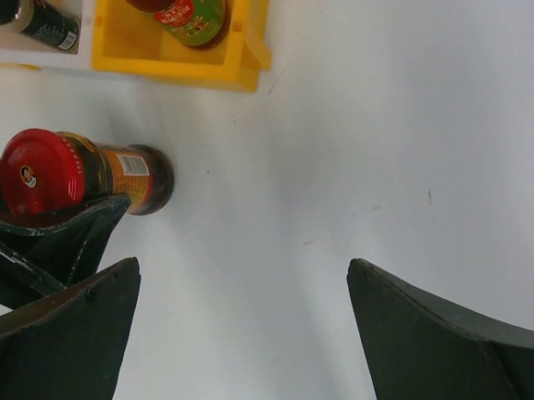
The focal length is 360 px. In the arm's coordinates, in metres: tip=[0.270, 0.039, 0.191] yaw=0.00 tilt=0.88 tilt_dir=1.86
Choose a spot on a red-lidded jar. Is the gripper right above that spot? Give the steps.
Red-lidded jar: at (51, 170)
Spot straight below the gripper: (310, 232)
Error right in the image ≈ -0.136 m
Error up in the image ≈ 0.046 m
Image right, in the arm's axes = (cos(yaw), sin(yaw)) = (cos(0.00), sin(0.00)) = (1.000, 0.000)
Image up, in the arm's axes = (-sin(yaw), cos(yaw)) = (0.000, 1.000)
Move = error right × image right + error up × image up = -0.136 × (1.000, 0.000) + 0.046 × (0.000, 1.000) = (-0.136, 0.046) m
New position = tip + move = (0.270, 0.039) + (-0.136, 0.046) = (0.134, 0.085) m
Distance to move = √((-0.136)² + 0.046²) = 0.144 m
Lined up (within 0.02 m)? 0.144 ≥ 0.02, so no
